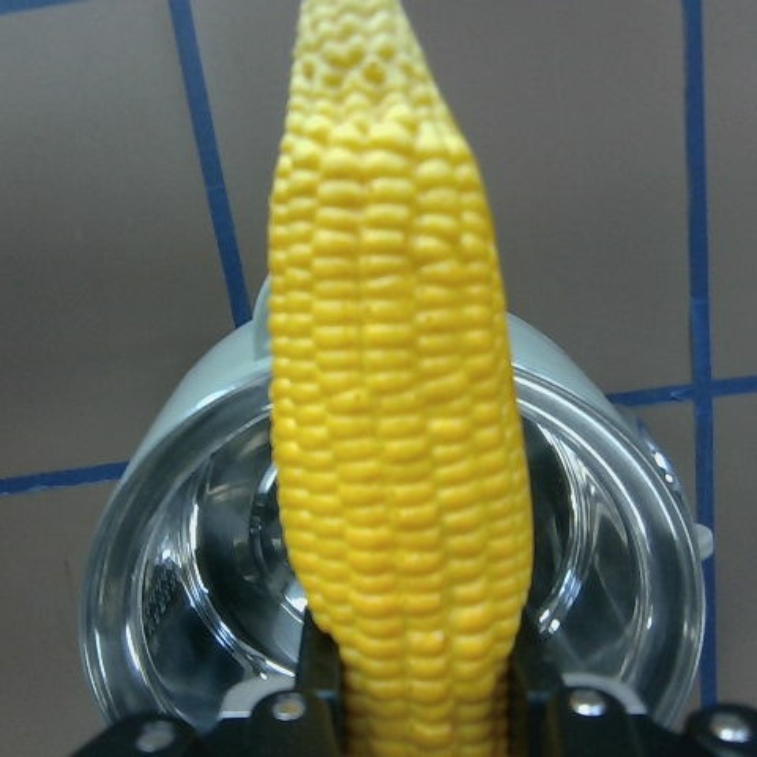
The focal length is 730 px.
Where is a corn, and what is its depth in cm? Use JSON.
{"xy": [401, 453], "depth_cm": 12.1}
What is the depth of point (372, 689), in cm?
13.0
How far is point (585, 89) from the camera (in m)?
0.35
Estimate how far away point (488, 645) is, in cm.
12.8
